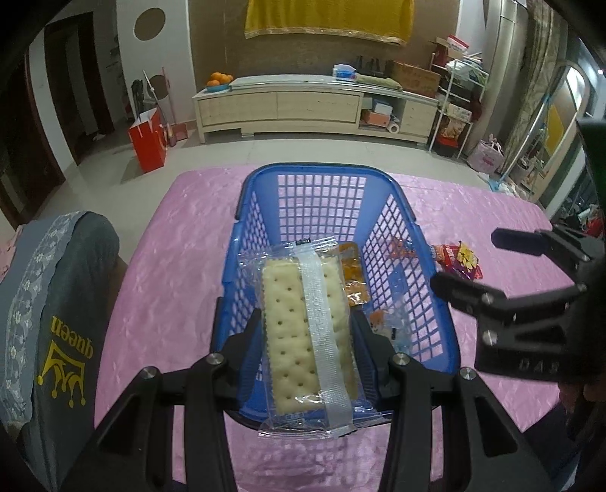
I want to know how far the point at (245, 422) is from the camera.
[A] 273 mm [B] 436 mm [C] 171 mm [D] 107 mm
[D]
Calculate the distance from the blue plastic basket seen at (314, 168) to the long low cabinet seen at (280, 106).
[A] 1306 mm [B] 621 mm [C] 428 mm [D] 901 mm
[A]
Let me check the distance from the point at (280, 359) to the point at (303, 442).
[A] 90 mm [B] 177 mm
[B]
What's the range from the camera to the long low cabinet seen at (280, 106)?
[A] 663 mm [B] 4421 mm [C] 2349 mm [D] 1248 mm
[D]
